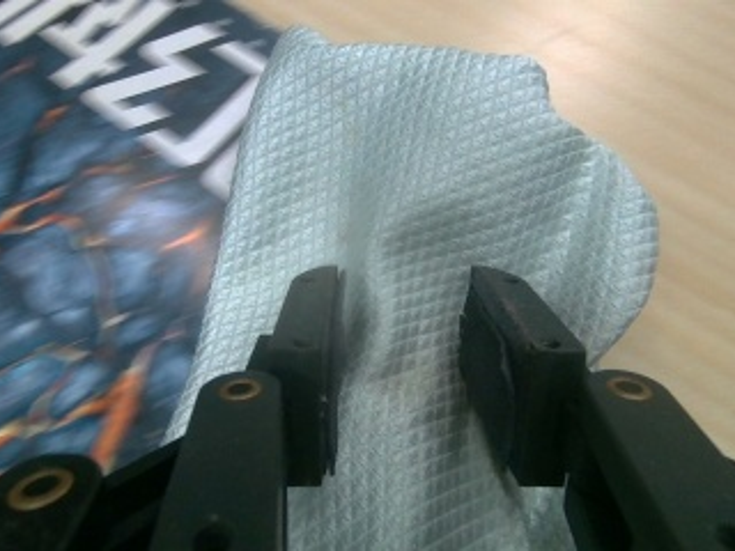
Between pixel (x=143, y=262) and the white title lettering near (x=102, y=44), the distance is 7.5 centimetres.
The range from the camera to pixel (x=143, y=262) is 11.9 centimetres.
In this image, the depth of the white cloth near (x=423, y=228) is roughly 10.0 centimetres.
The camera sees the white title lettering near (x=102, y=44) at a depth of 14.6 centimetres.
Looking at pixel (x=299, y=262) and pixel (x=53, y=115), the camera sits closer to pixel (x=299, y=262).
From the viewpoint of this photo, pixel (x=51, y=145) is 13.0 centimetres away.
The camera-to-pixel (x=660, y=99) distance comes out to 16.7 centimetres.
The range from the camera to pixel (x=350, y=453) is 8.7 centimetres.
